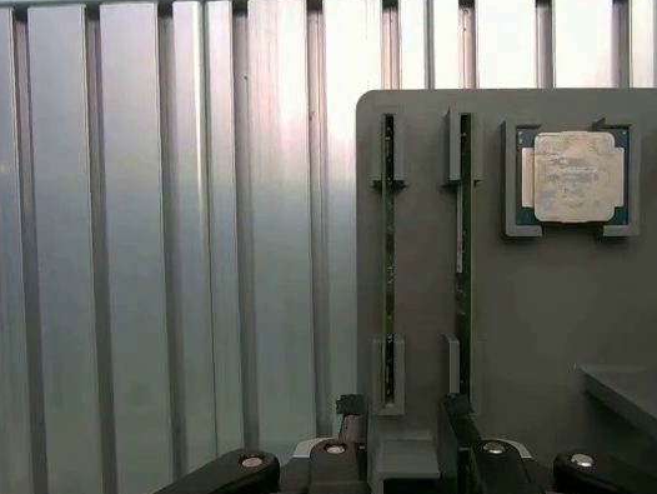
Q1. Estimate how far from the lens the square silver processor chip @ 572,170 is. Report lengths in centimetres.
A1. About 23.4 centimetres

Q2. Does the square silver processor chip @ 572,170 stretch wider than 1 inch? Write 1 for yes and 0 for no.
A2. 1

